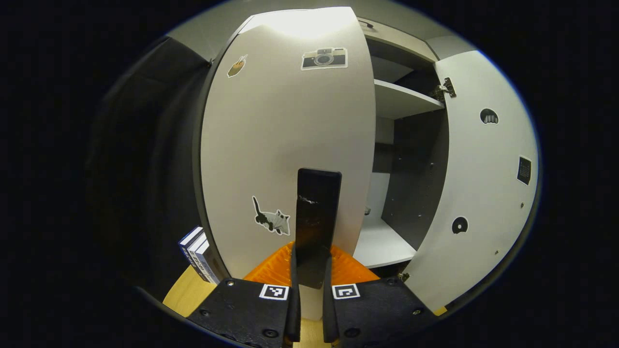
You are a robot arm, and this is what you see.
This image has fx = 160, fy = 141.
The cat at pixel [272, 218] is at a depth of 0.140 m.
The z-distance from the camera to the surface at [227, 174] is 0.131 m.
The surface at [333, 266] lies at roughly 0.095 m from the camera.
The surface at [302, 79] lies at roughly 0.114 m from the camera.
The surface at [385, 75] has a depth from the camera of 0.189 m.
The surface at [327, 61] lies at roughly 0.109 m from the camera.
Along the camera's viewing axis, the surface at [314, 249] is 0.107 m out.
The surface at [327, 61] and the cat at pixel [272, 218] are 0.183 m apart.
